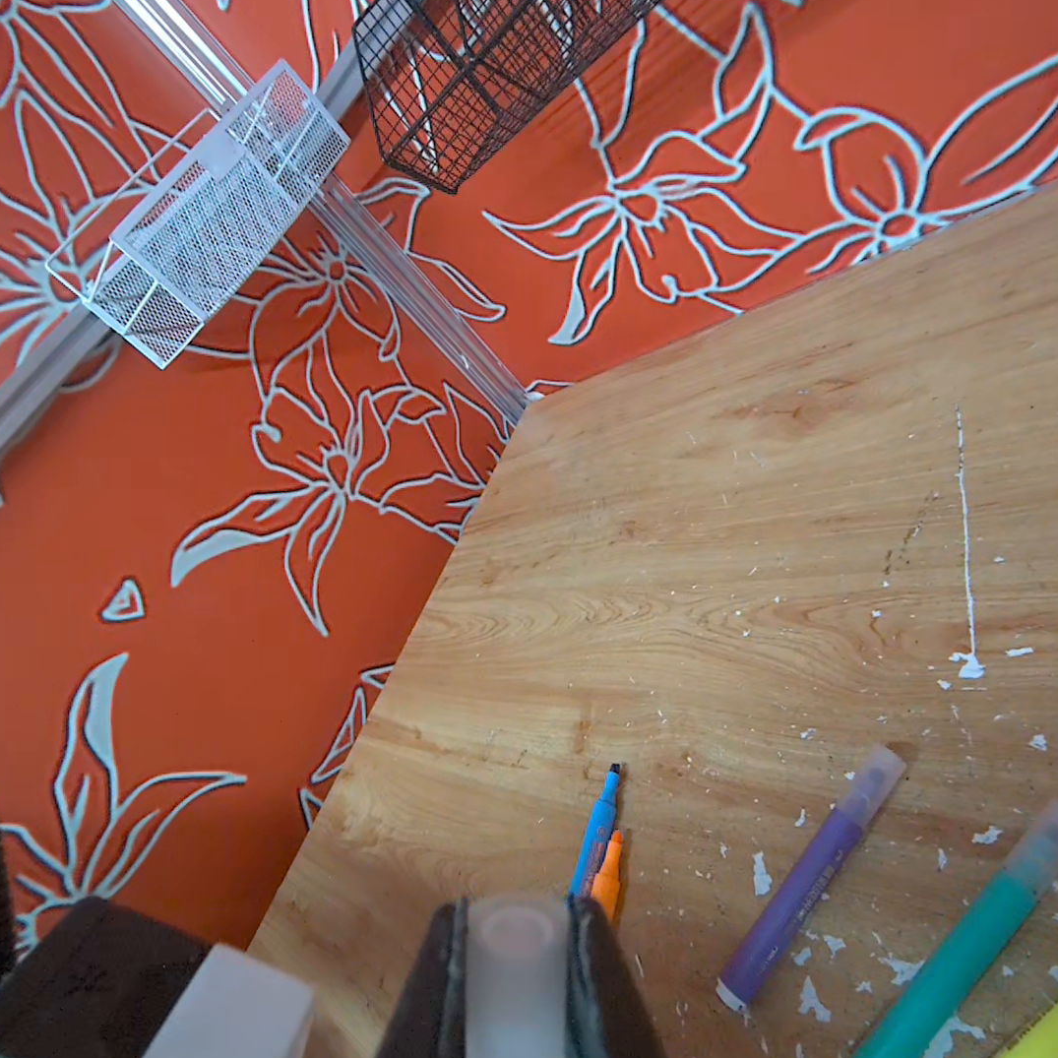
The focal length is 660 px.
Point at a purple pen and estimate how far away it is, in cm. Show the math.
Position in the image: (812, 874)
Edge pixels: (726, 1003), (893, 752)
Apparent size = √((893 - 726)² + (1003 - 752)²) = 301 px
Physical size ≈ 13.3 cm
Depth = focal length × physical size / apparent size = 660 × 13.3 / 301 = 29.2 cm
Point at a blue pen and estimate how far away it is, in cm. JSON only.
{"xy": [597, 835], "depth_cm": 40.5}
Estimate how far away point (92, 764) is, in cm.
59.9
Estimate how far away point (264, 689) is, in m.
0.701
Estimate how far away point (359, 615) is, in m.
0.778
